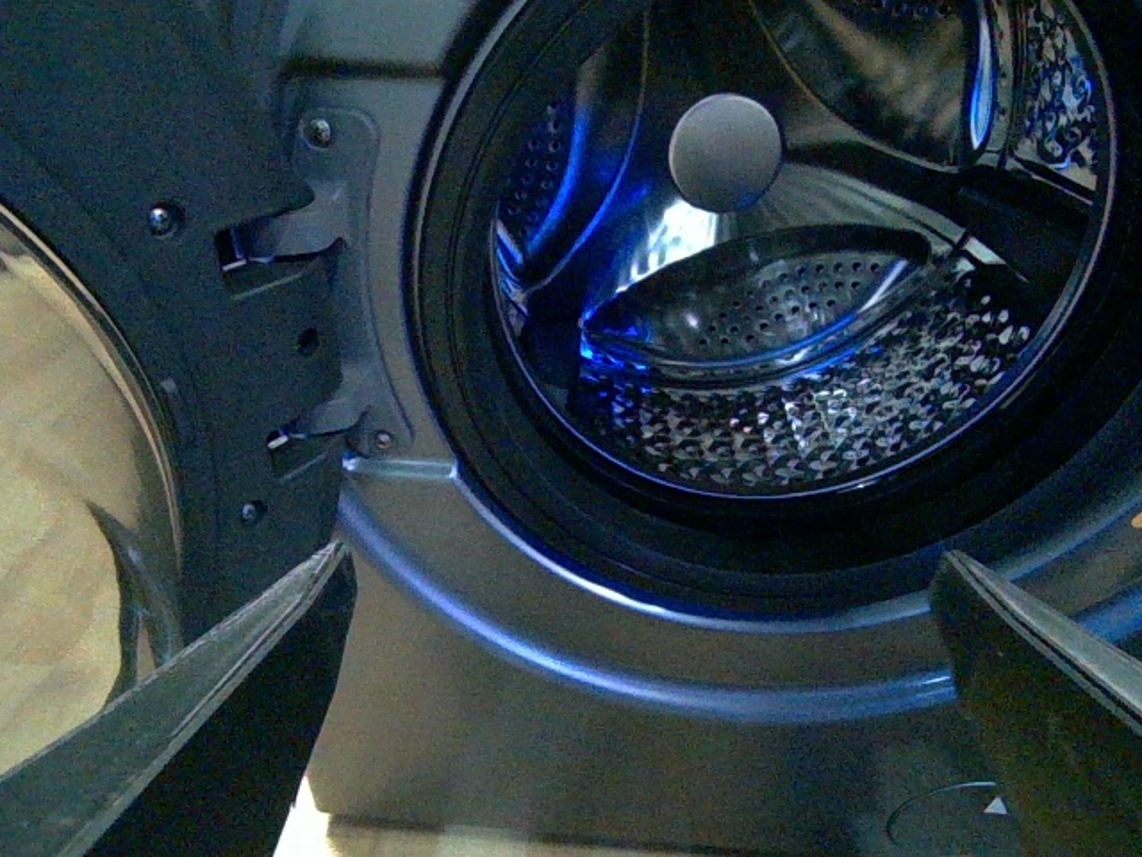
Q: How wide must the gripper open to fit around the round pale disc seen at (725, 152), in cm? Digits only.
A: 11.4
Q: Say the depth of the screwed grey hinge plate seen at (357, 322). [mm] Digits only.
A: 332
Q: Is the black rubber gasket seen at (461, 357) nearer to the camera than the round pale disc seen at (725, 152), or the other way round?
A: black rubber gasket
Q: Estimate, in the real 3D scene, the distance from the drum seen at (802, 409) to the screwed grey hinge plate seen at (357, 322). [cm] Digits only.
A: 40.3
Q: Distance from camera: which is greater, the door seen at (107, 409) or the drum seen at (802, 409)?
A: drum
